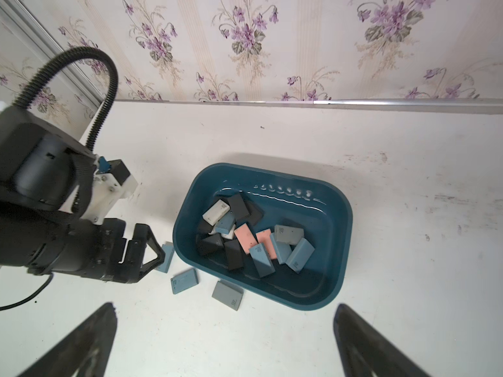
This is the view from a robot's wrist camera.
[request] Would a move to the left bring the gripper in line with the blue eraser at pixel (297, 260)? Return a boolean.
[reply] false
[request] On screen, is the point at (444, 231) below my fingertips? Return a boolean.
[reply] False.
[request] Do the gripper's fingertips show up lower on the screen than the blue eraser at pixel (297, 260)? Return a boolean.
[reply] True.
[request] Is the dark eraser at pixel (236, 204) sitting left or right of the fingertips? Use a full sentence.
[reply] To center on the dark eraser at pixel (236, 204), the arm must translate right.
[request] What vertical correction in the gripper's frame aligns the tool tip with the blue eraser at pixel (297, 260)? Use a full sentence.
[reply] The up/down offset of the blue eraser at pixel (297, 260) from the tool axis, in the gripper's own frame, is 13.7cm down.
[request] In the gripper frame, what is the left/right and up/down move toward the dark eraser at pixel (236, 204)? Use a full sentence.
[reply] The alignment correction needed for the dark eraser at pixel (236, 204) in the gripper's own frame is 2.6cm right and 9.8cm down.
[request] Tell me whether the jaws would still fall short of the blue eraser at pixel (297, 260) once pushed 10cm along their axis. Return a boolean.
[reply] true
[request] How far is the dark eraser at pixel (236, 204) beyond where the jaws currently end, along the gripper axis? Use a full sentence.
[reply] The axial distance from the jaws to the dark eraser at pixel (236, 204) is 26.9cm.
